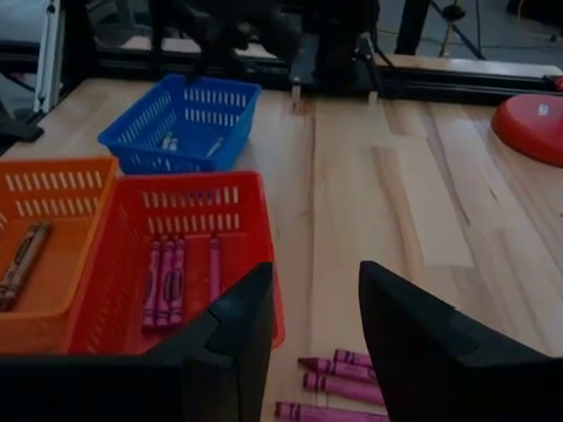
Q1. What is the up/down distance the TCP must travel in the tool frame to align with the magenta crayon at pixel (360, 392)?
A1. Down by 5.0 inches.

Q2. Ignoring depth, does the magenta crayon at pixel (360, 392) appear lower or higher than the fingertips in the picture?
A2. Lower.

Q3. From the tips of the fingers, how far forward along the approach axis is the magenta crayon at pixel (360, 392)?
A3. 3.2 inches.

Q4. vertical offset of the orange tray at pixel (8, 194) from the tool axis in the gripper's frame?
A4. Down by 1.5 inches.

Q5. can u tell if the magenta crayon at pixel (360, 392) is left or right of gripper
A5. Right.

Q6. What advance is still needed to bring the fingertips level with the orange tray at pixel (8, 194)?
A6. 7.9 inches.

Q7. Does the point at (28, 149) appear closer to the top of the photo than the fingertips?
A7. Yes.

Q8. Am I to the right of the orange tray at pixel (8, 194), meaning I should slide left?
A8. Yes.

